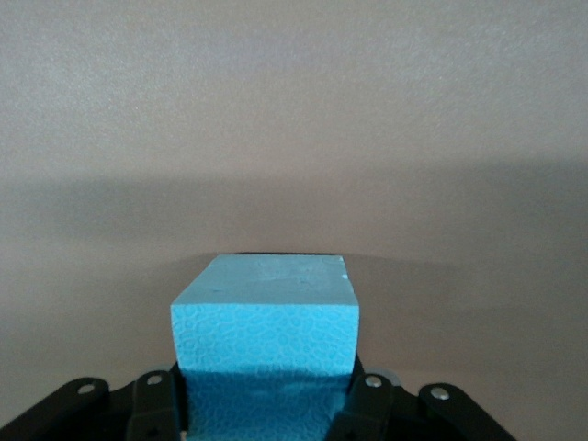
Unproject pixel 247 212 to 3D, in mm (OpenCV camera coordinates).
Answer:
(-24, -6, 172)

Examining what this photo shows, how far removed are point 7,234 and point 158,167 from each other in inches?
3.63

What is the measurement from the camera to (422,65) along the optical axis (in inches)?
5.91

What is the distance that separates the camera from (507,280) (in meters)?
0.172

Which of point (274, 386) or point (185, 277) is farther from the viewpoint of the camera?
point (185, 277)

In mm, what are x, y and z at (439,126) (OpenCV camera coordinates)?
(63, -43, 156)

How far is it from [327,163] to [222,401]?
0.347 ft

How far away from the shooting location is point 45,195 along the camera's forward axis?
0.177 m

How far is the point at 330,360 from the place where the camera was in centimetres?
11.7

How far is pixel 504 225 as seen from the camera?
16.5 centimetres

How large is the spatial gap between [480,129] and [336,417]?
13.2 cm

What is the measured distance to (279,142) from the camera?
0.162m

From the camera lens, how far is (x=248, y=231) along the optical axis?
17.5 cm

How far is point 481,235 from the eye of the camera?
0.167 meters

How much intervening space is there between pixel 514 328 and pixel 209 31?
7.95 inches

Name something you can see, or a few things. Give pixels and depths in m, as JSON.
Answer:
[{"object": "light blue cube", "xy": [265, 335], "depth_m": 0.114}]

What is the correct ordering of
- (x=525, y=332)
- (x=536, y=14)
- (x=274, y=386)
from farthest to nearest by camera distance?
(x=525, y=332)
(x=536, y=14)
(x=274, y=386)

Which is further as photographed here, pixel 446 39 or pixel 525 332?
pixel 525 332
